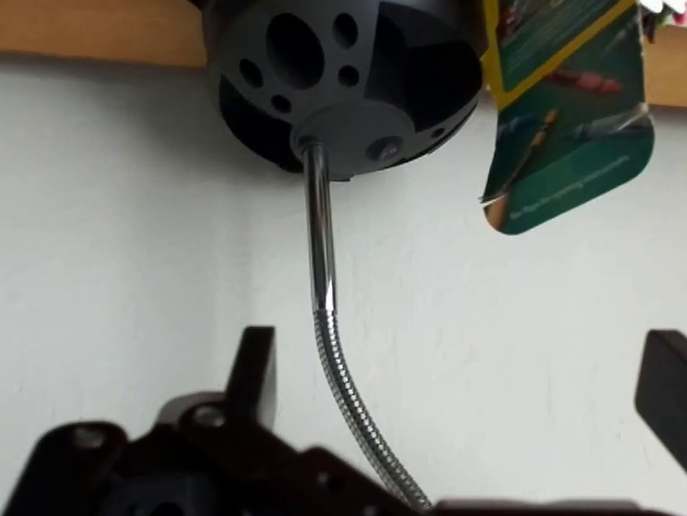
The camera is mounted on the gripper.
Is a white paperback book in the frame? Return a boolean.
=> false
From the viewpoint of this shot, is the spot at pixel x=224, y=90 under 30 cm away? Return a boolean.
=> false
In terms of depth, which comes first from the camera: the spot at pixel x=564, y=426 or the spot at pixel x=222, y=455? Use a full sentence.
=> Comparing the spot at pixel x=564, y=426 and the spot at pixel x=222, y=455, the smaller distance from the camera belongs to the spot at pixel x=222, y=455.
